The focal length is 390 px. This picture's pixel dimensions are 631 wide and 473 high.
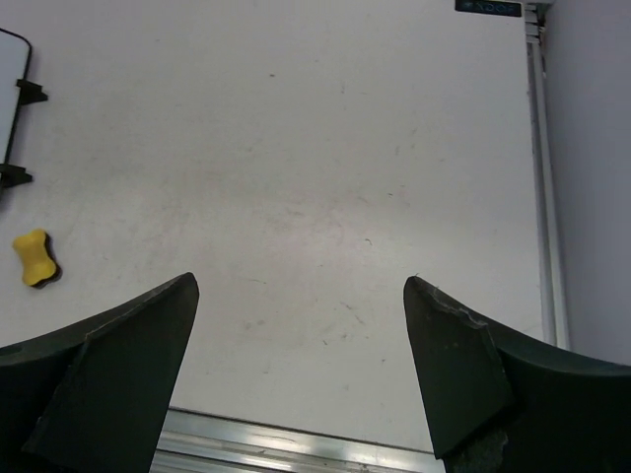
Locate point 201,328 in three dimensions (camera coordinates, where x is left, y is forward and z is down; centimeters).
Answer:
(13.5, 45.7, 10.2)

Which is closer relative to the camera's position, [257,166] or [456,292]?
[456,292]

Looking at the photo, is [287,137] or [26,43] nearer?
[287,137]

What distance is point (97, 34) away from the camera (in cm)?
63.4

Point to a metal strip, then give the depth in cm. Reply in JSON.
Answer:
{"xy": [548, 197], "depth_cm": 51.2}

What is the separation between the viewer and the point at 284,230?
500mm

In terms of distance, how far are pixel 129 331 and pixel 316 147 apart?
0.48 metres

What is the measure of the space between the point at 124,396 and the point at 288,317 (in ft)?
1.21

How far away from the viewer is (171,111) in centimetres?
57.4

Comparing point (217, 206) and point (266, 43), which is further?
point (266, 43)

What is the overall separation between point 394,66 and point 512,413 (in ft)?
2.01

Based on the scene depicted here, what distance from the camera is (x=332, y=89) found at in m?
0.58

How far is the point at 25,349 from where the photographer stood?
0.256 ft

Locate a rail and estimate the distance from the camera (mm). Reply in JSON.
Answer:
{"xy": [296, 443], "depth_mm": 412}

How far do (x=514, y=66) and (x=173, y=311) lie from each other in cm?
65.2

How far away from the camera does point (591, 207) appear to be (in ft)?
1.52

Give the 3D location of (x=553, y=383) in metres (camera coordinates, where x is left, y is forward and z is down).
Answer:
(-0.037, 0.060, 0.022)

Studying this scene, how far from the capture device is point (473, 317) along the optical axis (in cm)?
10.6

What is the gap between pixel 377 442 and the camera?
0.41m
